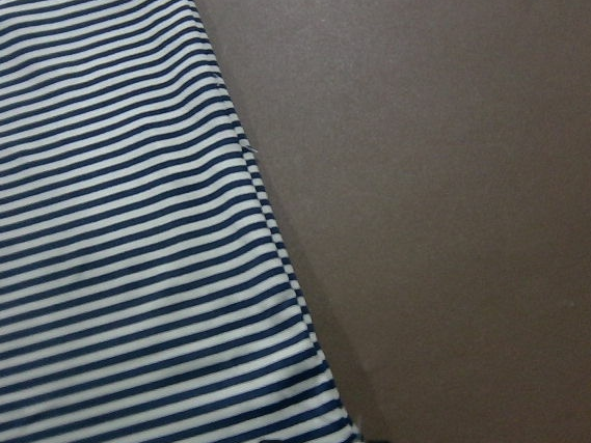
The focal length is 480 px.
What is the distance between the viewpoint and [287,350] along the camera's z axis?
168 millimetres

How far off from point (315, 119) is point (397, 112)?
1.34 inches

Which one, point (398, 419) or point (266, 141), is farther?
point (266, 141)

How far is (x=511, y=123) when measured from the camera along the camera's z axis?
0.194m

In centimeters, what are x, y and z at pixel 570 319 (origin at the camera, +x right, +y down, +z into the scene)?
(9.7, 3.4, 17.2)

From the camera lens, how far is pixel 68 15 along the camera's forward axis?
221 mm

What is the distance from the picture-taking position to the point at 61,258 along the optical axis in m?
0.187

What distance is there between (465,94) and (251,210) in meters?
0.101

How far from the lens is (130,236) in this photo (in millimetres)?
188

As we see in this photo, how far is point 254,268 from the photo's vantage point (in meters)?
0.179

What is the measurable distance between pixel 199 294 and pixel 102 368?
0.044 meters

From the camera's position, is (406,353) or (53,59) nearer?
(406,353)

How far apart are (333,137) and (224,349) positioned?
9.4cm

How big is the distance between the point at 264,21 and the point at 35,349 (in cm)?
16.7

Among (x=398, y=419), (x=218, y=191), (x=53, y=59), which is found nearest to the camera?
(x=398, y=419)

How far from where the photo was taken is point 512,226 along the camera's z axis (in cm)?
18.2

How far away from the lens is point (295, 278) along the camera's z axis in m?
0.178

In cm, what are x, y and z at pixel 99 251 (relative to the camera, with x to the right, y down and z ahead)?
(-7.7, 1.2, 18.6)

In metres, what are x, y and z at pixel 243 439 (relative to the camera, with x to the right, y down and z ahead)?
(-0.018, 0.074, 0.164)

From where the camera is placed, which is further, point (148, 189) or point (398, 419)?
point (148, 189)

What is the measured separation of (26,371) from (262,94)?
0.468 feet

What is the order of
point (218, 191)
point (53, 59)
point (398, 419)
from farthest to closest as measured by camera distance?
point (53, 59) → point (218, 191) → point (398, 419)

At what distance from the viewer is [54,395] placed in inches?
6.83
